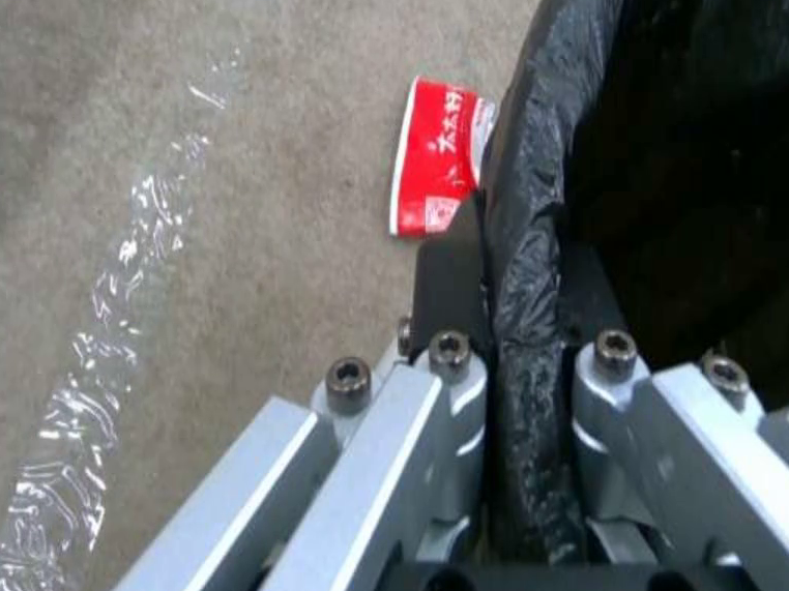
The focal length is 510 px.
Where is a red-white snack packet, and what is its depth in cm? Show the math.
Pixel: (448, 120)
Opposite edges: (422, 233), (456, 86)
Size in the image = √((456 − 422)² + (233 − 86)²) = 151 px
True size ≈ 14.7 cm
Distance = focal length × true size / size in the image = 510 × 14.7 / 151 = 49.6 cm
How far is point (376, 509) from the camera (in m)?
0.06
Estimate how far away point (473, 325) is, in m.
0.10
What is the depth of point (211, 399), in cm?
35.6
